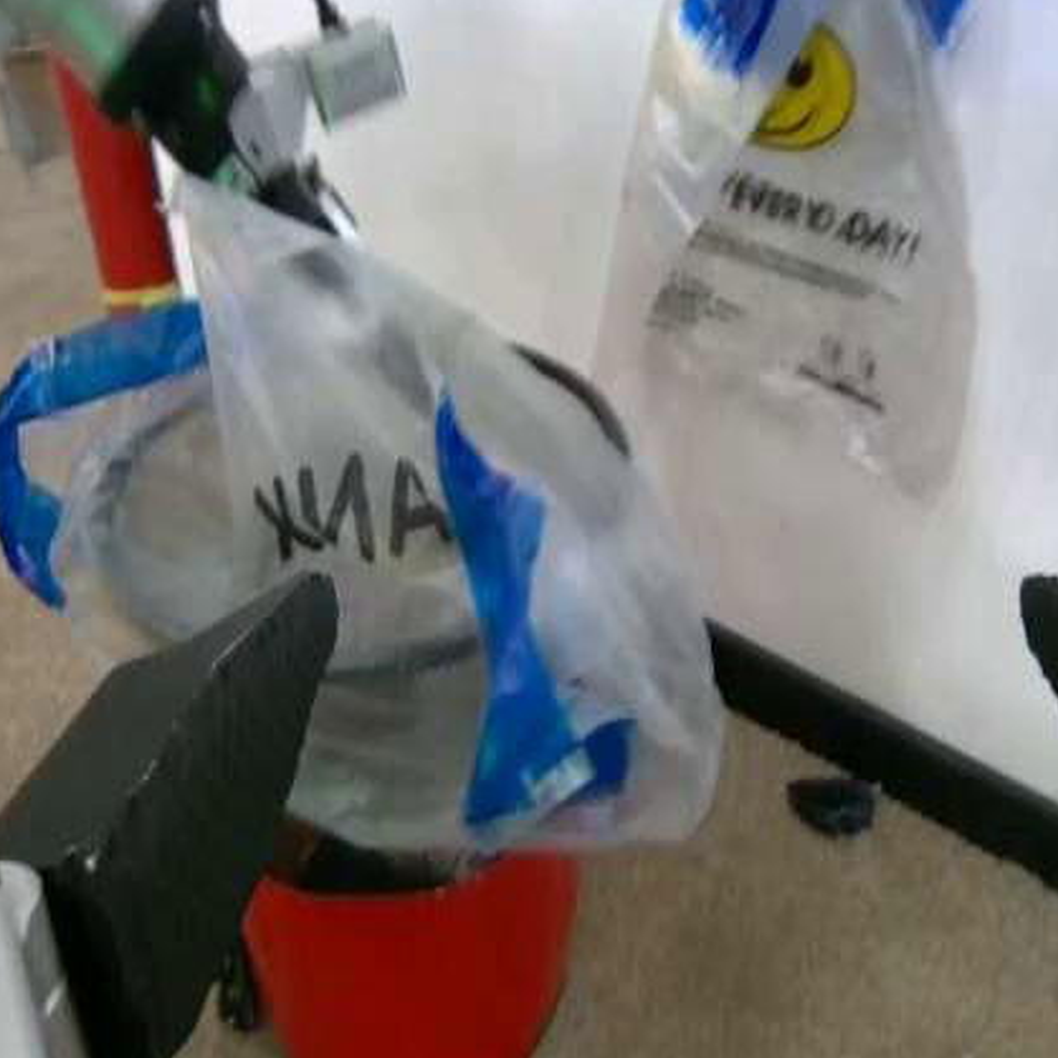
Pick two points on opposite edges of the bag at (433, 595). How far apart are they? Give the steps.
Physical span ≈ 32.4 cm
Opposite edges: (110, 323), (699, 819)
Span in pixels = √((699 − 110)² + (819 − 323)²) = 770 px
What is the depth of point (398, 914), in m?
0.36
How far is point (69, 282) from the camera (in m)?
1.32
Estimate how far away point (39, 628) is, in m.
0.72
